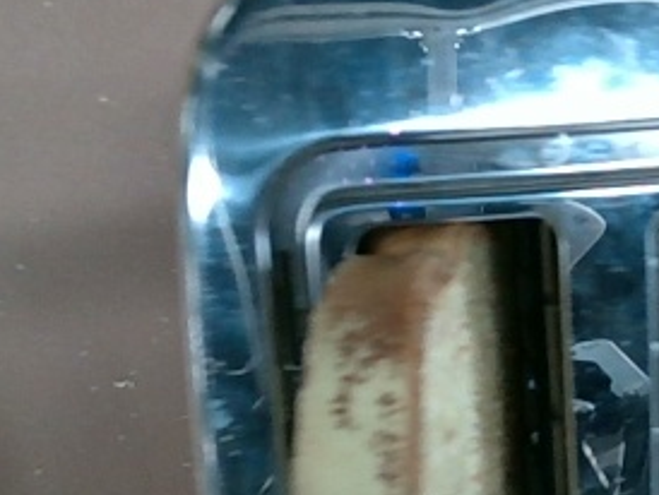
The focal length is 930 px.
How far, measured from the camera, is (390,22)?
0.509 feet

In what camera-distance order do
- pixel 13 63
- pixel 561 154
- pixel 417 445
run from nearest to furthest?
pixel 417 445 → pixel 561 154 → pixel 13 63

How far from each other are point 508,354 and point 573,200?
37 mm

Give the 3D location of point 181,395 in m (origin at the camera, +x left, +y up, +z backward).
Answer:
(0.055, -0.056, -0.359)

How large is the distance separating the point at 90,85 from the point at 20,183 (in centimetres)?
4.4

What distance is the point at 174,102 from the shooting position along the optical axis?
1.145 feet

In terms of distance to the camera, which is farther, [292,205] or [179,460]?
[179,460]

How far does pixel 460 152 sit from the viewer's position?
155 millimetres

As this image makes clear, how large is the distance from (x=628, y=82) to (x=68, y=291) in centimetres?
25.8

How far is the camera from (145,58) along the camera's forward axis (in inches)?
13.72

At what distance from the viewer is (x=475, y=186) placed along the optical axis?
0.510 ft

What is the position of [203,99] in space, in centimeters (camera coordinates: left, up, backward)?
(2.1, 2.5, -16.3)

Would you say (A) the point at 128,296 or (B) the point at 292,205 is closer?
(B) the point at 292,205

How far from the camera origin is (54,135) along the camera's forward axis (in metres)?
0.355

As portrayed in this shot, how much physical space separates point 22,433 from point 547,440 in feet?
0.824

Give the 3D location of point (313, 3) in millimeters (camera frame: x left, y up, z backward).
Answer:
(2, 40, -158)

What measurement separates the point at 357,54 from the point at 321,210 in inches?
1.04

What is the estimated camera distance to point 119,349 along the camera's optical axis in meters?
0.360

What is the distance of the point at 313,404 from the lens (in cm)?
13.1

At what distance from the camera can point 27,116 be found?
0.355 m

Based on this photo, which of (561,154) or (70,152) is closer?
(561,154)

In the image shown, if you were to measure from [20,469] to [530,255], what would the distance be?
25.9 cm

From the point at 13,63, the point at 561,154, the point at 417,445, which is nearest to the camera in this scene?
the point at 417,445
